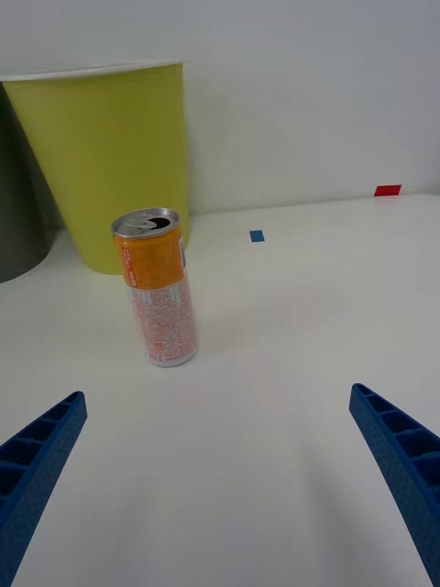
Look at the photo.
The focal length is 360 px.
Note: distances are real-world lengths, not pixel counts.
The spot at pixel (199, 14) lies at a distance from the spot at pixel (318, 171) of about 11 in.
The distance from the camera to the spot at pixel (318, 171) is 23 in.
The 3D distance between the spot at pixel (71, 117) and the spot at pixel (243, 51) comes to 11 in.
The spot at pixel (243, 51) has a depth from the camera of 19 in.
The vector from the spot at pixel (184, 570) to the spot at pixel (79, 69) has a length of 22 in.
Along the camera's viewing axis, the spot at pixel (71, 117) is 14 in out.
